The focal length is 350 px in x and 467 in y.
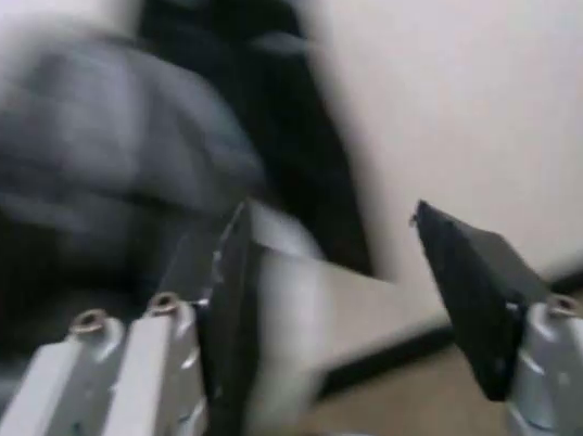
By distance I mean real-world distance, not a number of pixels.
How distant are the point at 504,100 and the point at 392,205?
0.502 feet

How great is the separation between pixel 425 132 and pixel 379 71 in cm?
7.9

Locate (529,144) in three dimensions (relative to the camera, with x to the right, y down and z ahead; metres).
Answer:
(0.278, -0.064, 0.407)

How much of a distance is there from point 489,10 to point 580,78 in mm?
118

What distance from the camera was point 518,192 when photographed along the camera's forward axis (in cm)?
42.8

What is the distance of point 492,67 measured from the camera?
0.38 metres

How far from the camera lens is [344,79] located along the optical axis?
407 millimetres

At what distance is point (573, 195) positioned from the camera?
1.381ft

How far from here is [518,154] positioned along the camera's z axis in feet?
1.35

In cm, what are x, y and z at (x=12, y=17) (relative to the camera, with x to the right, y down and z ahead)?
(-33.2, -17.9, 42.2)

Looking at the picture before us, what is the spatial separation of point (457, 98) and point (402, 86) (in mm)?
63

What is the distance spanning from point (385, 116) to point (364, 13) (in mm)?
90

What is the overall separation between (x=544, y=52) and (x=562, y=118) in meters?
0.06

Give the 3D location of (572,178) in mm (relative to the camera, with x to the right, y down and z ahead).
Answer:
(336, -35, 414)

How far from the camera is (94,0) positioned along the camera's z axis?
40.4cm

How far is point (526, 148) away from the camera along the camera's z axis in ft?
1.34

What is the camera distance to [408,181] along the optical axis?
44.1 cm

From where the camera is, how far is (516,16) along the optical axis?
1.192ft
